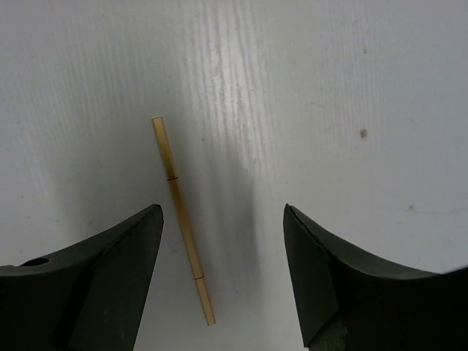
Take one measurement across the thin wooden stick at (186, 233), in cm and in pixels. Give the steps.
True size ≈ 15.6 cm
Endpoints: (156, 117), (211, 325)
Size in pixels = √((211 - 156)² + (325 - 117)²) = 215 px
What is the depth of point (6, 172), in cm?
17.7
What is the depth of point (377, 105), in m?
0.202
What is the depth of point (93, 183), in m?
0.186
